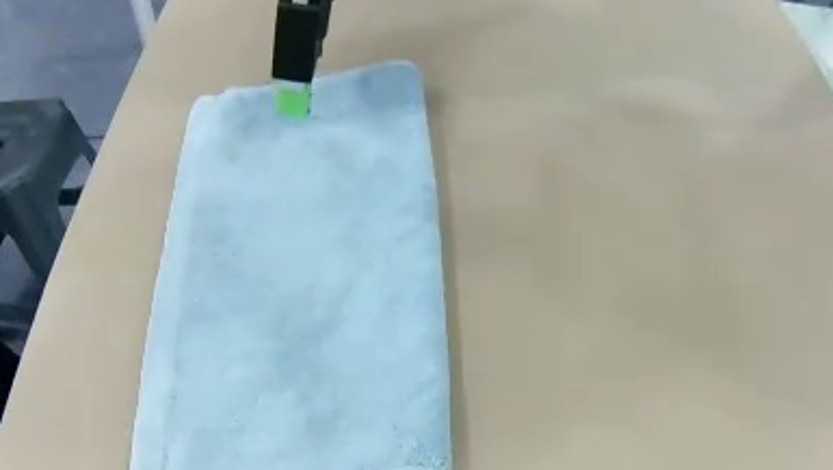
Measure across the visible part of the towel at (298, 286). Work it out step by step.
Physical size ≈ 17.8 cm
Edge pixels: (156, 294), (442, 279)
Apparent size = sqrt((442 - 156)^2 + (294 - 279)^2) = 286 px
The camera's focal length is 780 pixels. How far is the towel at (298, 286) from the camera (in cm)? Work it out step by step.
Depth = focal length * physical size / apparent size = 780 * 17.8 / 286 = 48.5 cm
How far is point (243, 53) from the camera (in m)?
0.625
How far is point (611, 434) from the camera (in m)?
0.412
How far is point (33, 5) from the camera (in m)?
2.384
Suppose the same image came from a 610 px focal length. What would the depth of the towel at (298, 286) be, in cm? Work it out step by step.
Depth = focal length * physical size / apparent size = 610 * 17.8 / 286 = 38.0 cm
